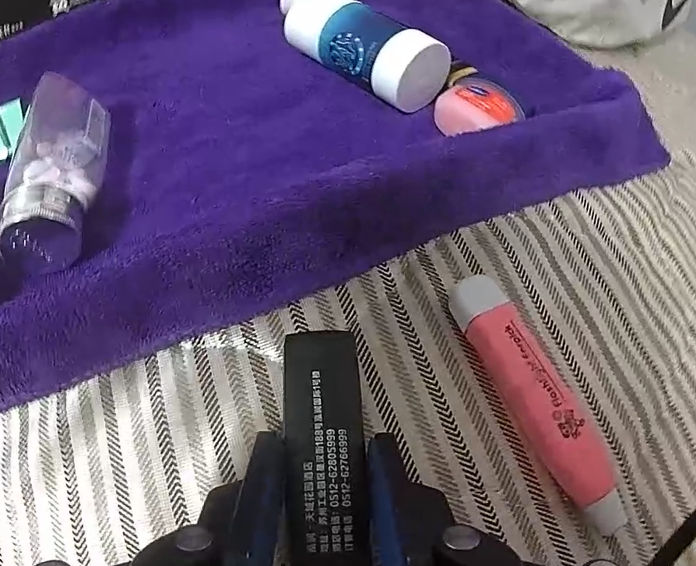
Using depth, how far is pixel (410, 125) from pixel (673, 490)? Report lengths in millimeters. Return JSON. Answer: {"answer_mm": 173}
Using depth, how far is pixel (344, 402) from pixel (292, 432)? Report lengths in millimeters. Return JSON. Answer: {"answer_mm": 16}
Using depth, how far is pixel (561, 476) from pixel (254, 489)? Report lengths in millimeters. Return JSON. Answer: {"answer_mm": 82}
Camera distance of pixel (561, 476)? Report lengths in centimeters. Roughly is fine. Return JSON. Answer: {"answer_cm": 11}
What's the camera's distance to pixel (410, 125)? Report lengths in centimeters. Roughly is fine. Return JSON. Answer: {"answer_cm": 20}
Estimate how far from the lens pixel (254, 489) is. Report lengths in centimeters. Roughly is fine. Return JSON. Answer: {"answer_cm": 9}
